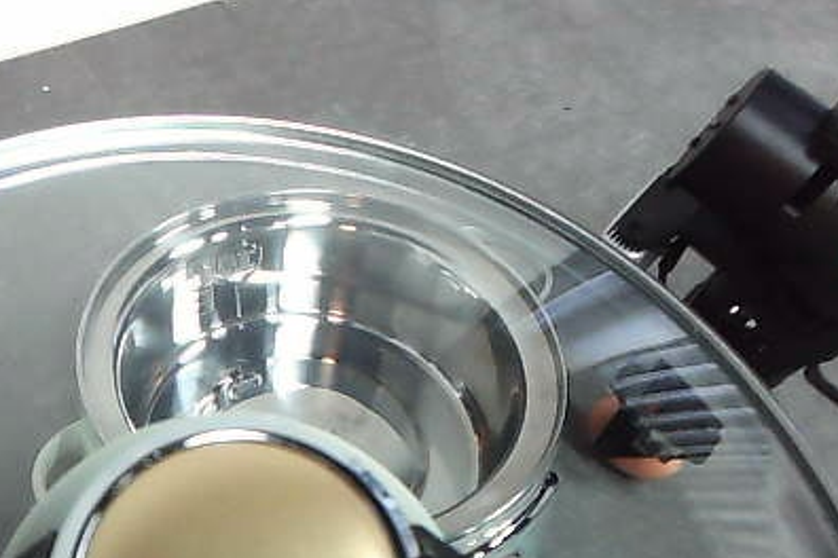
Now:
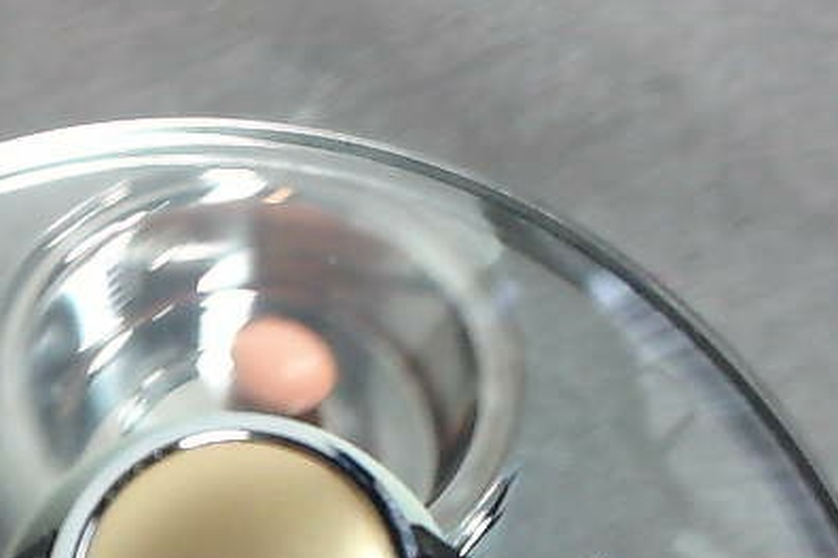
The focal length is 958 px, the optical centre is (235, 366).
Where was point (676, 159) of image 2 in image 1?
hidden
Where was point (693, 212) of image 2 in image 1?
hidden
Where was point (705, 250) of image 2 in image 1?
hidden
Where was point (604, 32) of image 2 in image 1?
[667, 118]
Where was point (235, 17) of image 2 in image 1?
[323, 83]
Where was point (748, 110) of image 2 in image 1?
hidden
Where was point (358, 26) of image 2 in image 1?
[435, 98]
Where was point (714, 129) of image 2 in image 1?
hidden
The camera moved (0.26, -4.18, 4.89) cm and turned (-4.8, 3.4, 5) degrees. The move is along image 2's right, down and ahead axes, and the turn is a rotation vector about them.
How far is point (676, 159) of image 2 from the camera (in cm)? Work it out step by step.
In image 1: hidden, so can't triangulate
Depth ≈ 69.0 cm
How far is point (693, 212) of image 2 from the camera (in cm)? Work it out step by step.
In image 1: hidden, so can't triangulate
Depth ≈ 66.3 cm
